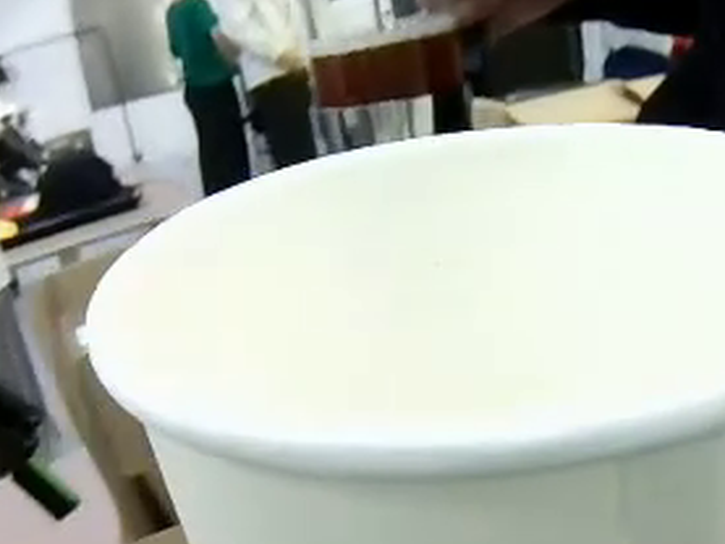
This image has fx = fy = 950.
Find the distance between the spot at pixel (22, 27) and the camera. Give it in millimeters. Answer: Somewhere near 5946 millimeters.
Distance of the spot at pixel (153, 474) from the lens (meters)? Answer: I'd say 0.602 meters.
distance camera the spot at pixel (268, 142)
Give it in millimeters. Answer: Approximately 4447 millimeters.
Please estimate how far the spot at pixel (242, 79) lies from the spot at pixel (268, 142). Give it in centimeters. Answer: The distance is about 32.1 centimeters.
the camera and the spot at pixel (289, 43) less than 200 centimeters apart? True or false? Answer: False
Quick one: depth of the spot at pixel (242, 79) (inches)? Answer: I'd say 173.4 inches.
